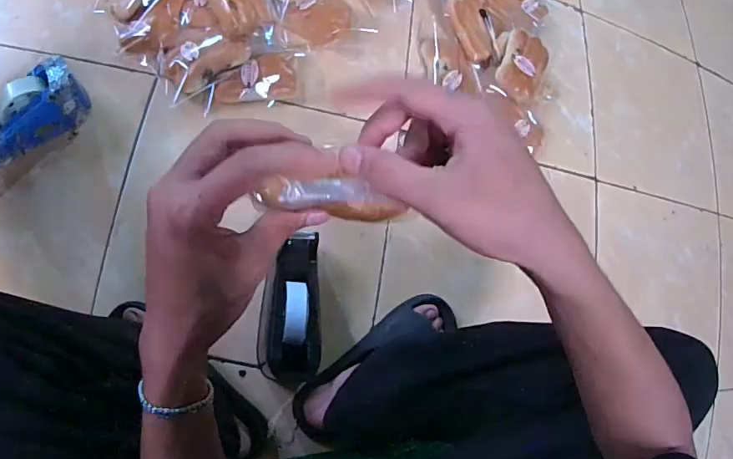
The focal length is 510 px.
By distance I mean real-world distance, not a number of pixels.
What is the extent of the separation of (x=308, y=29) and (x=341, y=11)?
0.071m

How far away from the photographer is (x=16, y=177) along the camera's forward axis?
636 millimetres

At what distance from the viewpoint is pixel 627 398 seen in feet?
0.991

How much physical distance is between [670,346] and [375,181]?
1.327ft

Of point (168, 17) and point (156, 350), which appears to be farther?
point (168, 17)

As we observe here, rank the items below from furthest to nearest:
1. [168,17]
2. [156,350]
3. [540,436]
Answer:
[168,17], [540,436], [156,350]

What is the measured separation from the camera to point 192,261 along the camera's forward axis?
0.247m

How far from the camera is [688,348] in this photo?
0.452 metres

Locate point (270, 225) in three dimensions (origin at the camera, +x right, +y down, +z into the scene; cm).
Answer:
(-5.4, -0.2, 29.0)

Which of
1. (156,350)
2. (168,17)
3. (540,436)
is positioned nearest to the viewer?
(156,350)

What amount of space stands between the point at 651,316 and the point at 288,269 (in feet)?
2.356

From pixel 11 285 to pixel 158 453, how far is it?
509 millimetres

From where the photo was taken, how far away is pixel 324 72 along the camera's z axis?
795mm

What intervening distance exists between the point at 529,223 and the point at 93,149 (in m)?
0.651

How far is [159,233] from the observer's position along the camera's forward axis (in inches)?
9.73

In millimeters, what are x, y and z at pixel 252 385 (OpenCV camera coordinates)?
(-153, 219, 679)

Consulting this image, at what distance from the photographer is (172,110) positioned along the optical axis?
0.714 m

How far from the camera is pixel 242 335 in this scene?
0.694 meters

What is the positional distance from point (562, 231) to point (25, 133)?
69.8 centimetres

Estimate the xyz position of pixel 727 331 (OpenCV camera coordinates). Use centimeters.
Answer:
(82.1, 26.1, 94.1)

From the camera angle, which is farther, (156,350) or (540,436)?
(540,436)

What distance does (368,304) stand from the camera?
0.749 metres
